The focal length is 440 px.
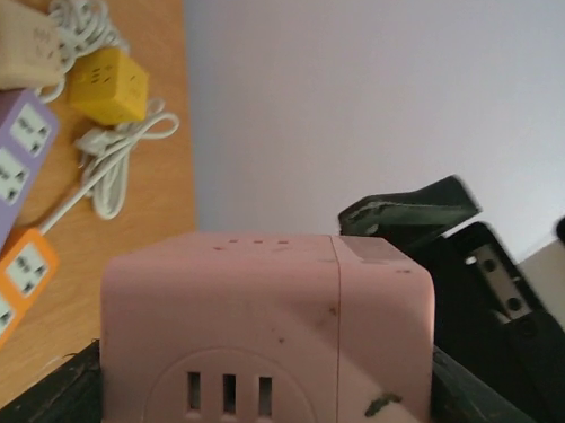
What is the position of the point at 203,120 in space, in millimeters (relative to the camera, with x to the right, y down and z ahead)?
(-144, -166, 795)

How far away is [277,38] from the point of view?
76.3 centimetres

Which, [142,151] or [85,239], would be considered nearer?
[85,239]

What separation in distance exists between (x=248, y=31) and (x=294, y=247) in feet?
2.48

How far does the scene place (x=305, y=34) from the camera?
2.473 feet

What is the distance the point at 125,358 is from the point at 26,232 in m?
0.33

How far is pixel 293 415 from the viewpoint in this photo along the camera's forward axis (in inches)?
2.89

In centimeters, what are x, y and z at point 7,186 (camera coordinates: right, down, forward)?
(-21.6, -1.9, 33.3)

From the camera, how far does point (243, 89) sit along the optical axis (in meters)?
0.78

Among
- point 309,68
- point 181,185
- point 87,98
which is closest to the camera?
point 87,98

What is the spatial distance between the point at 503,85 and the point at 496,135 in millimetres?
79

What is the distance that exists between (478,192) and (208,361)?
0.72 m

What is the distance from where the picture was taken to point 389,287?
0.07 m

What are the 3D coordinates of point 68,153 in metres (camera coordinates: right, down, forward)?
(-0.222, -0.060, 0.444)

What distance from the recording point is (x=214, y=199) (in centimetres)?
80.1

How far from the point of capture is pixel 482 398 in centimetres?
6.8

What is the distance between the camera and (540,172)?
27.59 inches

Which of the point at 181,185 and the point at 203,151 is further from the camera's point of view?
the point at 203,151

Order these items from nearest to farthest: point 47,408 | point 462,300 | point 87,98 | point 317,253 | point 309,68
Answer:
point 47,408 → point 317,253 → point 462,300 → point 87,98 → point 309,68

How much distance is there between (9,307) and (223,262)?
1.084 ft

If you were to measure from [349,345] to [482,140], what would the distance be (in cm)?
72.3

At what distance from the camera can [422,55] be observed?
721mm
